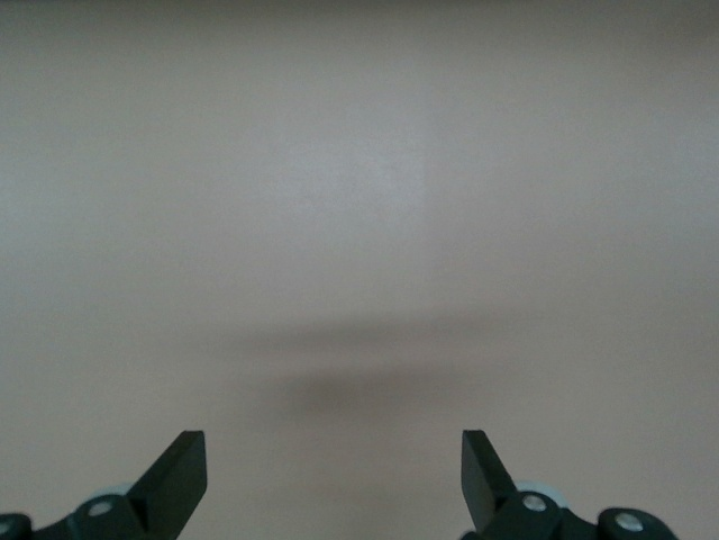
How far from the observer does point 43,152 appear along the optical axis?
0.539 m

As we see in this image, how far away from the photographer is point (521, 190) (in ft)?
1.789

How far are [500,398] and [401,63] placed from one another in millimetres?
446

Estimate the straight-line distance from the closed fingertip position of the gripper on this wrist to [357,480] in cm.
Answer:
46.9

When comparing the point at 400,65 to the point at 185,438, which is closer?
the point at 185,438

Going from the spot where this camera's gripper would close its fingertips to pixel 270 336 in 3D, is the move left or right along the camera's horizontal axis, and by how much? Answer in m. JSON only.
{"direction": "left", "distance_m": 0.110}

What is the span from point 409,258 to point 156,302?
329mm

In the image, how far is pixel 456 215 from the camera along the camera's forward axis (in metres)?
0.548

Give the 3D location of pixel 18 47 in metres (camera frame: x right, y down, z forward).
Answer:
(-0.416, -0.274, 0.524)

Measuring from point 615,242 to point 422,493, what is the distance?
1.357 feet

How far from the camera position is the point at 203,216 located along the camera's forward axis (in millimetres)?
547

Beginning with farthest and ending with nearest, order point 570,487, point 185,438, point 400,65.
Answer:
1. point 570,487
2. point 400,65
3. point 185,438

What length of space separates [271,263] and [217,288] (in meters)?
0.077

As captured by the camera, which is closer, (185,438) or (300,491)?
(185,438)

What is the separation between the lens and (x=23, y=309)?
55.6 cm

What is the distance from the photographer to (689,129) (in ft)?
1.763

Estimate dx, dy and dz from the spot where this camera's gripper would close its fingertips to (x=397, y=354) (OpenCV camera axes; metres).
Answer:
(0.055, 0.041, 0.401)

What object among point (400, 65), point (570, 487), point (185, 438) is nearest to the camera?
point (185, 438)

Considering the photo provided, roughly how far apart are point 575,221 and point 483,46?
0.244 metres

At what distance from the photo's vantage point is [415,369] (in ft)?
1.861

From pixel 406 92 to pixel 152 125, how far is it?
31.5 cm

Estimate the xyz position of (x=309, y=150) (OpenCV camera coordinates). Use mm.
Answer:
(-66, -154, 539)

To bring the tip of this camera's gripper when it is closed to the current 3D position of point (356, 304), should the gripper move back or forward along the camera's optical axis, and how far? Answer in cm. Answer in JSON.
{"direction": "forward", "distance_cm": 39.4}

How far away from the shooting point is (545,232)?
1.805 ft

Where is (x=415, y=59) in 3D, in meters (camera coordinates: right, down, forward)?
(0.063, -0.262, 0.527)

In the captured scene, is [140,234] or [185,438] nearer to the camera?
[185,438]

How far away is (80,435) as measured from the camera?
0.577 m
